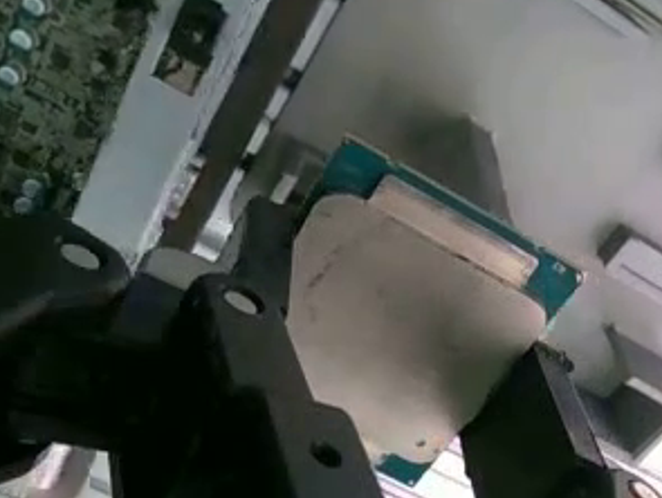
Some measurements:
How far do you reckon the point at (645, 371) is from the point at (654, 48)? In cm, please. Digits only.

13

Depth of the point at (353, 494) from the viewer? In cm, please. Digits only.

8

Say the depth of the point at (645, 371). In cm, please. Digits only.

37

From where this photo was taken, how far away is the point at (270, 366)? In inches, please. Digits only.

4

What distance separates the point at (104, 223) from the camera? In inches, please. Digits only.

8

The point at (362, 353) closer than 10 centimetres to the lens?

Nope.

